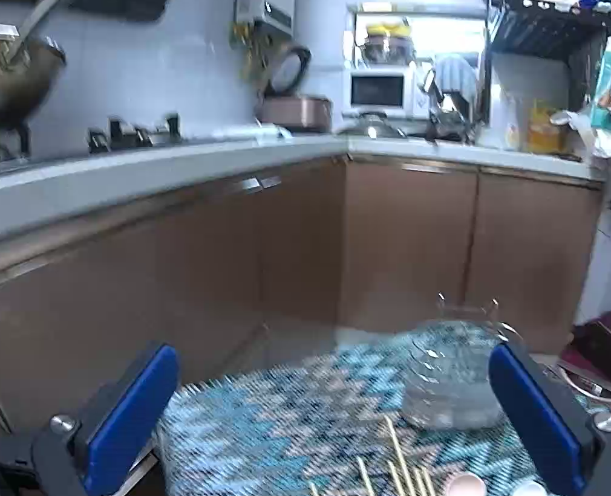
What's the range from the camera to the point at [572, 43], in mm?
997
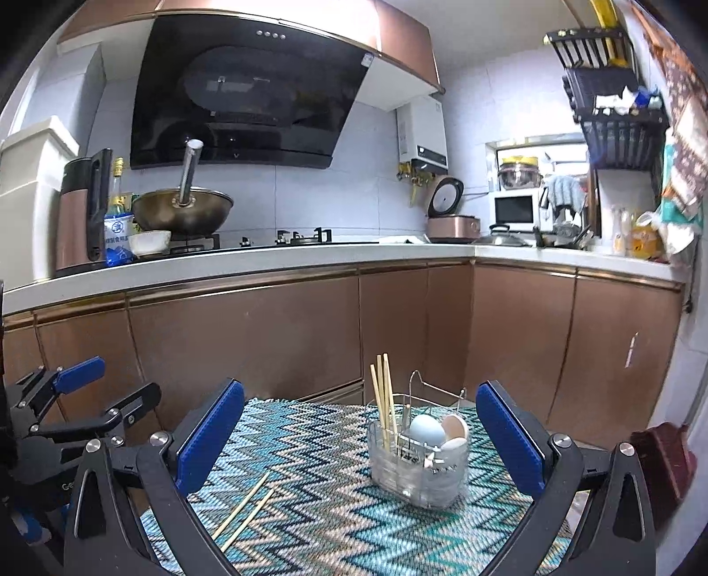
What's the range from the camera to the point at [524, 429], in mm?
78
